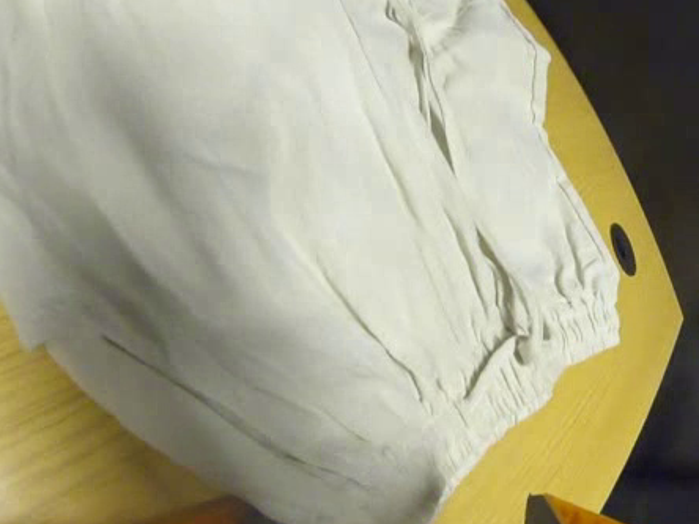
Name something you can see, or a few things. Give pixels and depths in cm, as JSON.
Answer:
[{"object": "trousers", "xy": [240, 183], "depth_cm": 15.9}]

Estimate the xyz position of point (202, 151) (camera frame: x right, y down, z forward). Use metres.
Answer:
(-0.048, -0.040, 0.154)

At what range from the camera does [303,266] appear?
16.4 centimetres

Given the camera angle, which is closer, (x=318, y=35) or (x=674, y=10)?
(x=318, y=35)

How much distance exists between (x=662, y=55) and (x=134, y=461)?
598 mm

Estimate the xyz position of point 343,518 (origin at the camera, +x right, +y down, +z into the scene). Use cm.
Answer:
(-0.4, 9.7, 14.8)

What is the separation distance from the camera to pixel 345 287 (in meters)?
0.176

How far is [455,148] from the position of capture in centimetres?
24.3

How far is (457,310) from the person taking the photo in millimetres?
209

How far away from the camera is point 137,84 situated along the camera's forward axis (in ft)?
0.476

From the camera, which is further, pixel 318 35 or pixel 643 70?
pixel 643 70

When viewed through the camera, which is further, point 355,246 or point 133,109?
point 355,246

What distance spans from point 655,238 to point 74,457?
1.950 feet

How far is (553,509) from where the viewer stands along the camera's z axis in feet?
0.390

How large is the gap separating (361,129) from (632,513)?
0.531 m

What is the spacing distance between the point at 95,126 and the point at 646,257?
0.511 m

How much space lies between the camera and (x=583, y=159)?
1.354ft

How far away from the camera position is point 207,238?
14.8 cm
